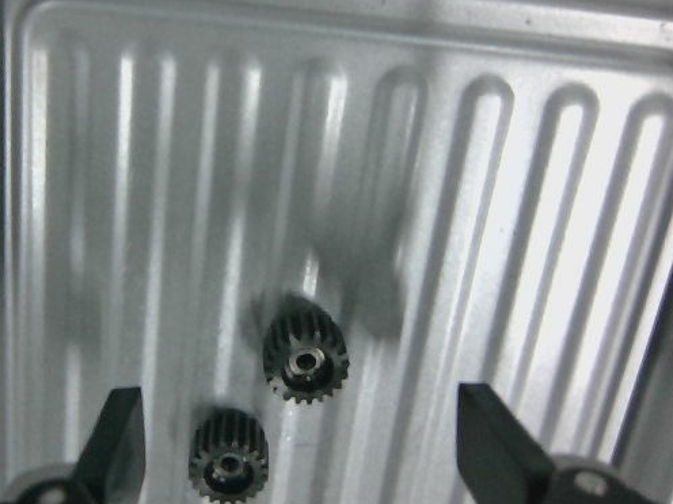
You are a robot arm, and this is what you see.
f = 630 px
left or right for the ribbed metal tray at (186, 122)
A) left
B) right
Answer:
A
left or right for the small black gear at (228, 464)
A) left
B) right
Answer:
A
